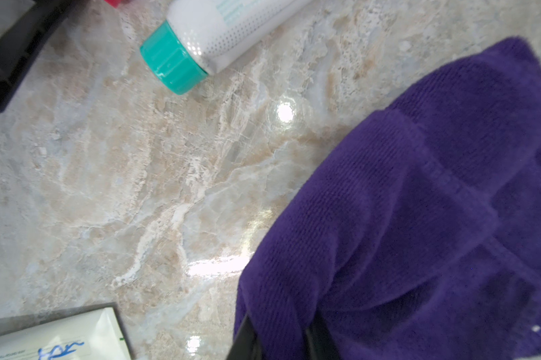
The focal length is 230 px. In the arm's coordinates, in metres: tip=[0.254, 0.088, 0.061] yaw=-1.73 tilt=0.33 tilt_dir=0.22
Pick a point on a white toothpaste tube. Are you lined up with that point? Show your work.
White toothpaste tube: at (75, 345)
Where the gripper would land: (291, 310)
Gap right in the picture ≈ -0.185 m
Gap up in the picture ≈ -0.089 m
Picture right, in the arm's axes = (cos(yaw), sin(yaw)) = (cos(-1.73), sin(-1.73)) = (-0.159, -0.987)
Picture up, in the arm's axes = (-sin(yaw), cos(yaw)) = (0.987, -0.159)
Move = gap right × picture right + gap up × picture up = -0.185 × (-0.159, -0.987) + (-0.089) × (0.987, -0.159) = (-0.058, 0.197) m
Target = tip + move = (0.254, 0.088) + (-0.058, 0.197) = (0.196, 0.285) m
Length of the move = √((-0.058)² + 0.197²) = 0.205 m
Lined up (within 0.02 m)? 0.205 ≥ 0.02, so no
